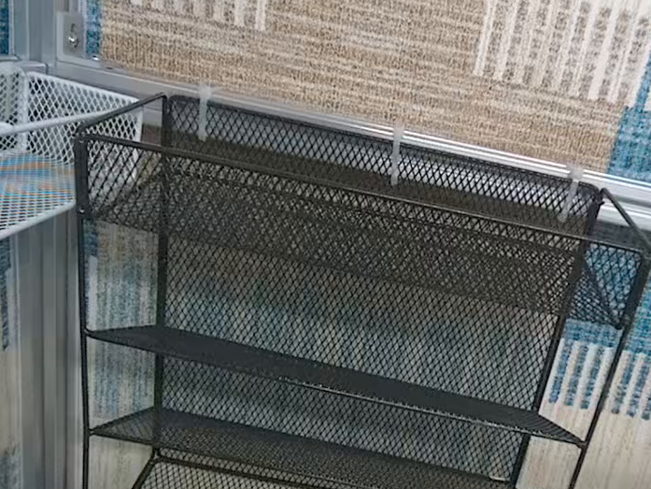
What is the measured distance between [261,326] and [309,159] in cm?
15.2

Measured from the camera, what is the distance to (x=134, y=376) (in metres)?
0.57

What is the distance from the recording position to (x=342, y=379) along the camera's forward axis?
0.51 metres

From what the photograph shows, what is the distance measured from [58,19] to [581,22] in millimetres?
374

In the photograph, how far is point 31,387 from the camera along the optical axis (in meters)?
0.57

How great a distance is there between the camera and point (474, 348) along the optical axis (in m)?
0.53

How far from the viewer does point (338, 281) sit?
20.86 inches

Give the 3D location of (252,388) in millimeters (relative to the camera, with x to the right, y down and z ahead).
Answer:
(-59, 119, 559)

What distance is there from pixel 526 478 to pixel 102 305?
404 mm

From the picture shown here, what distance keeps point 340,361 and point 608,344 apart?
23.8 cm

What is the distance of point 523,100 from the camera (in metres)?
0.47

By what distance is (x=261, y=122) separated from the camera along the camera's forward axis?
0.47m

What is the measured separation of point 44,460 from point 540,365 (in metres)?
0.44

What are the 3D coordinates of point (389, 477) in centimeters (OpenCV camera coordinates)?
(5.7, 18.8, 52.7)

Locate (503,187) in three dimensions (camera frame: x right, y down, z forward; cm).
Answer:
(13.4, -3.9, 45.2)

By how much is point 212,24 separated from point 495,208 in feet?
0.80

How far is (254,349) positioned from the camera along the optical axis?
1.759 ft

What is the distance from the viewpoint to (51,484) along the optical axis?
601mm
